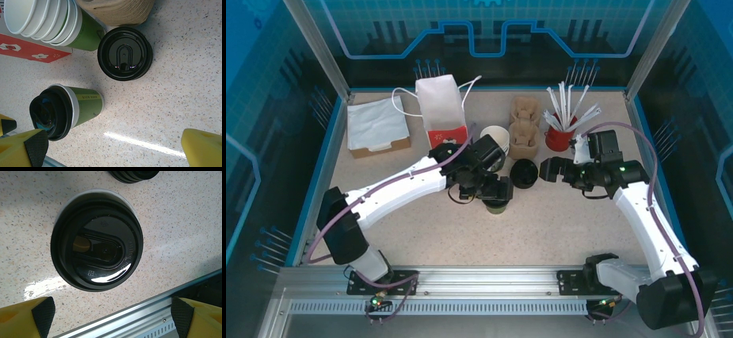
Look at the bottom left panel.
Operator: Figure out whether the spot at pixel (11,176) or the black lid at (97,244) is nearer the camera. Reply in plain English.
Robot: Going with the black lid at (97,244).
Operator: I'm wondering how far the spot at pixel (150,325) is from the black lid at (97,244). Reply in plain English.
Robot: ~31.6 centimetres
Operator: Tell me the distance from the viewpoint to the spot at pixel (85,271). Reply in plain English.
Robot: Approximately 11.7 centimetres.
Operator: Given the spot at pixel (115,262) and the spot at pixel (150,325), return the one farther from the camera. Reply in plain English.
Robot: It would be the spot at pixel (150,325).
Operator: what depth is the spot at pixel (19,328) at
Reply in plain English.
Robot: About 6.1 centimetres from the camera.
Operator: Which one is closer to the lens, the spot at pixel (70,195) or the spot at pixel (204,254), in this image? Reply in plain English.
Robot: That's the spot at pixel (70,195).
Operator: Can you measure the spot at pixel (115,262) to the spot at pixel (19,328)? Reply in plain English.
Robot: Somewhere around 8.4 centimetres.
